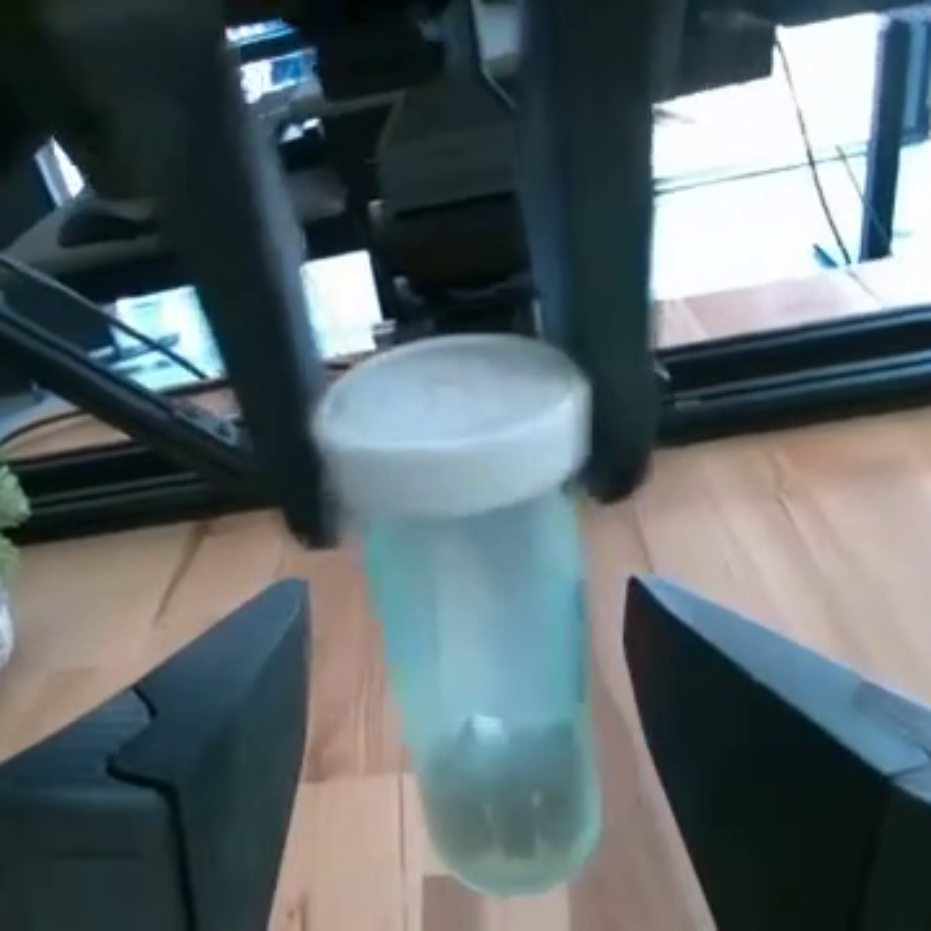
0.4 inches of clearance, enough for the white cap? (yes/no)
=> no
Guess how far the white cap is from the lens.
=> The camera is 2.9 inches from the white cap.
